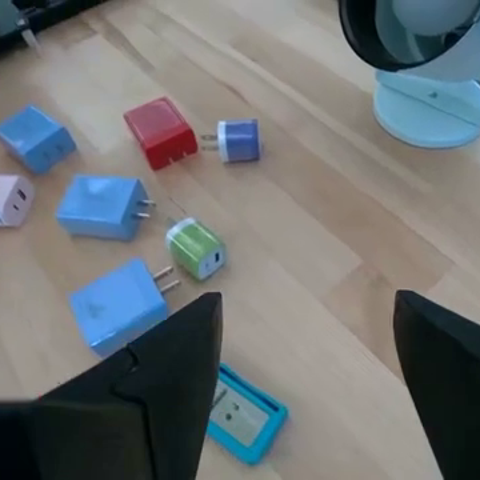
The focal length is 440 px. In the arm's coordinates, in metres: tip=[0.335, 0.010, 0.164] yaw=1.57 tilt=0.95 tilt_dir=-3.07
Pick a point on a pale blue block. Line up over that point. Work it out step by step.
Pale blue block: at (100, 207)
Where the gripper would land: (318, 435)
Offset right in the picture ≈ -0.158 m
Offset up in the picture ≈ 0.160 m
Picture right, in the arm's axes = (cos(yaw), sin(yaw)) = (cos(1.57), sin(1.57)) = (0.001, 1.000)
Picture up, in the arm's axes = (-sin(yaw), cos(yaw)) = (-1.000, 0.001)
Move = offset right * picture right + offset up * picture up = -0.158 * (0.001, 1.000) + 0.160 * (-1.000, 0.001) = (-0.160, -0.158) m
Target = tip + move = (0.335, 0.010) + (-0.160, -0.158) = (0.175, -0.148) m
Length of the move = sqrt((-0.160)^2 + (-0.158)^2) = 0.225 m
Lined up before the move (within 0.02 m)? 0.225 >= 0.02, so no
